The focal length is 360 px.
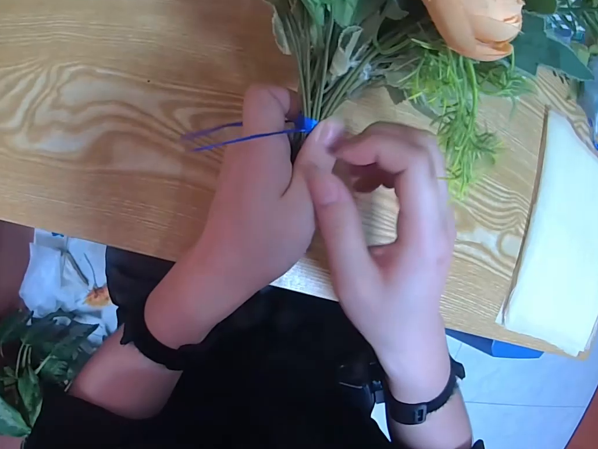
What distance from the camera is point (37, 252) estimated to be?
820mm

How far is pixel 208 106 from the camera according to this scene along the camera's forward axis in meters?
0.28

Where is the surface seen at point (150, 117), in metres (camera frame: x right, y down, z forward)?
(-0.117, -0.091, 0.267)

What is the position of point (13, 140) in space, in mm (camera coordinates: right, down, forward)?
(-244, -87, 237)

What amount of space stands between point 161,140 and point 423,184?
20.4cm

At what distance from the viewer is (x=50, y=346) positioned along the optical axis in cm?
74.2

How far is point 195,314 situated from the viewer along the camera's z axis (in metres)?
0.23

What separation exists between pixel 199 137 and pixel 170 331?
137mm

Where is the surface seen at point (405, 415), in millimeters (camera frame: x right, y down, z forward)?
(94, 152, 257)

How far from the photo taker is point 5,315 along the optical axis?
0.74 meters

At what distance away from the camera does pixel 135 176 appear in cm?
26.8

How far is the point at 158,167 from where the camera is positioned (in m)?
0.27

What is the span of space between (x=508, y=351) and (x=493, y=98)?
68.1 cm

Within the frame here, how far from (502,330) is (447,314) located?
10.3 centimetres

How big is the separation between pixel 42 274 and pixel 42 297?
6.7 centimetres

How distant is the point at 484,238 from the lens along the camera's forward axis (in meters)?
0.35

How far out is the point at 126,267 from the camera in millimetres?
451
